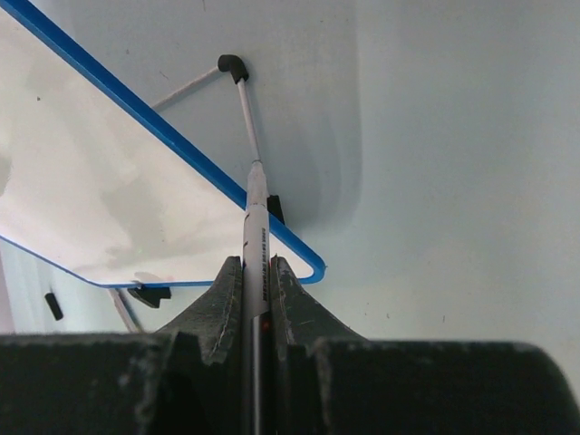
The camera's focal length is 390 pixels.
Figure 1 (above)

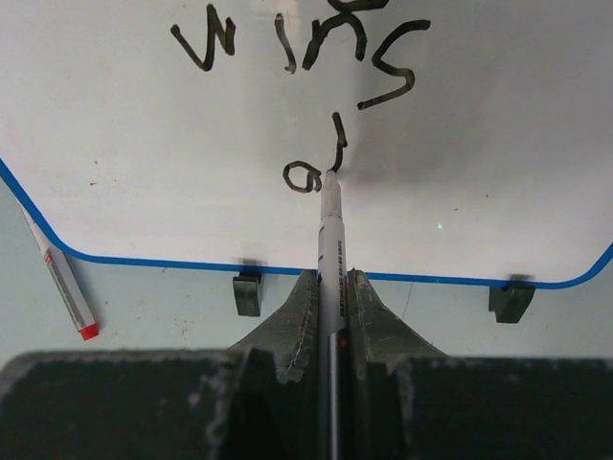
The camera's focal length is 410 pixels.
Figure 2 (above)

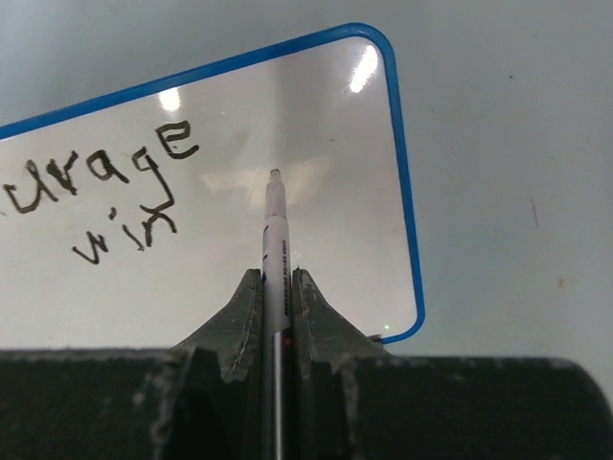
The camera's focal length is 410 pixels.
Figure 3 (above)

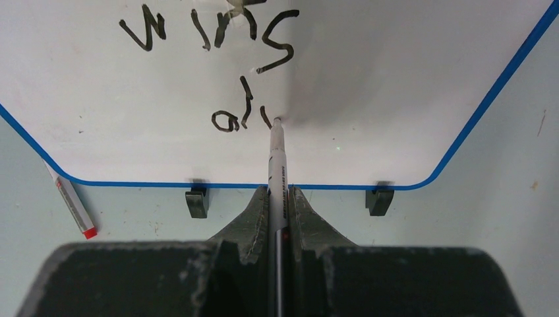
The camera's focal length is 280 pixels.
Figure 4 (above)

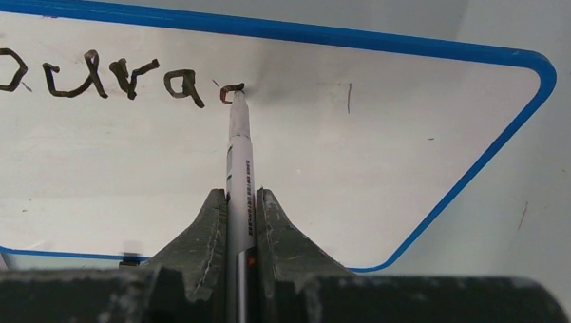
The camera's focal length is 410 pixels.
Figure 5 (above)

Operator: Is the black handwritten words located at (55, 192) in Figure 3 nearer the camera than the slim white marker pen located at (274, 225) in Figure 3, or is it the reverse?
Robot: slim white marker pen
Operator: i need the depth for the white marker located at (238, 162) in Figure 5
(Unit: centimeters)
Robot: 14.3
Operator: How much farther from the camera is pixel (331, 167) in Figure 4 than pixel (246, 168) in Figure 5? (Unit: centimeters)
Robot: 7.2
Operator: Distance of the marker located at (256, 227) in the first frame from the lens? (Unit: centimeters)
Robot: 14.9
